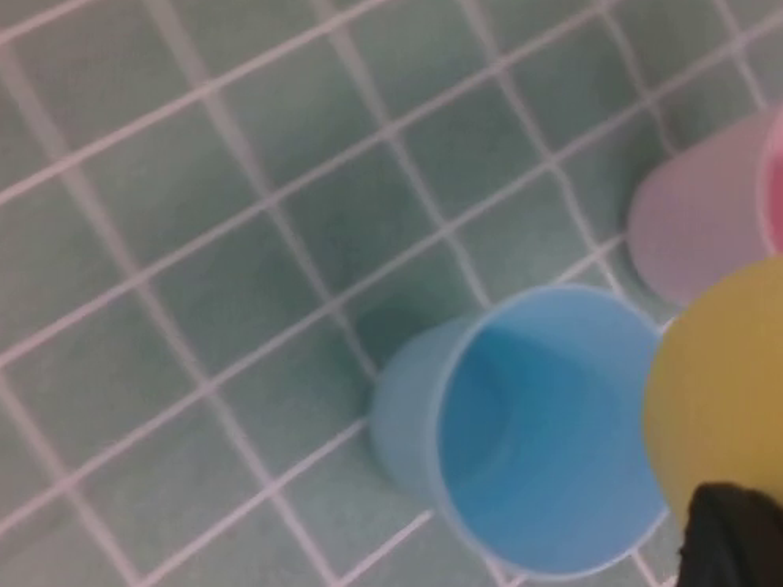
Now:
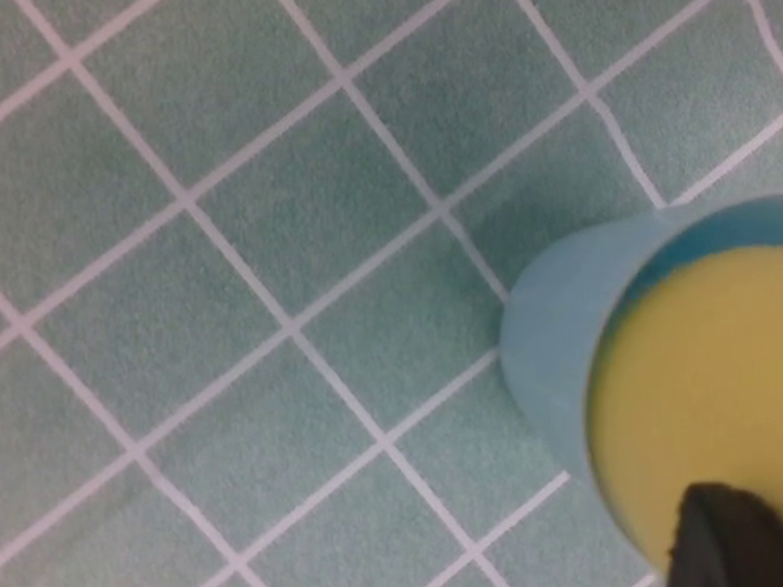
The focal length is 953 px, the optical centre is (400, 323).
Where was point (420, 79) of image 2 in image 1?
[324, 208]
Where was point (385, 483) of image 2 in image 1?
[268, 525]
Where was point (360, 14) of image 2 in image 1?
[283, 156]
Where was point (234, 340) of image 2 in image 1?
[159, 395]
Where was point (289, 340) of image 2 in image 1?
[204, 398]
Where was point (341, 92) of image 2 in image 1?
[265, 211]
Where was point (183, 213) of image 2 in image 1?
[133, 290]
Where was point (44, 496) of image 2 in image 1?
out of view
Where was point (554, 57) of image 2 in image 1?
[424, 203]
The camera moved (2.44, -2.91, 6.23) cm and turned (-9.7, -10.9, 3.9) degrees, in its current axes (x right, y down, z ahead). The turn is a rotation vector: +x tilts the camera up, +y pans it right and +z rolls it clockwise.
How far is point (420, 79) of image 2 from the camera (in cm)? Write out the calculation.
Same point in image 1: (324, 208)
Lens distortion: small
With the camera's turn undone = (324, 208) rotated by (9.7, 10.9, -3.9) degrees = (493, 38)
Parallax in x = 493 − 420 = 73 px
Pixels from centre = 493 − 400 = 93 px
Depth = (focal length × move right − pixels from centre × move ahead) ÷ parallax = (953 × 2.44 − 93 × 6.23) ÷ 73 = (2325.32 − 579.39) ÷ 73 = 1745.93 ÷ 73 = 23.9 cm
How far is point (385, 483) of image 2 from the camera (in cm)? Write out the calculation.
Same point in image 1: (268, 525)
Lens distortion: small
With the camera's turn undone = (268, 525) rotated by (9.7, 10.9, -3.9) degrees = (460, 362)
Parallax in y = 362 − 483 = -121 px
Pixels from centre = 362 − 323 = 39 px
Depth = (focal length × move down − pixels from centre × move ahead) ÷ parallax = (953 × (-2.91) − 39 × 6.23) ÷ (-121) = (-2773.23 − 242.97) ÷ (-121) = -3016.2 ÷ (-121) = 24.9 cm
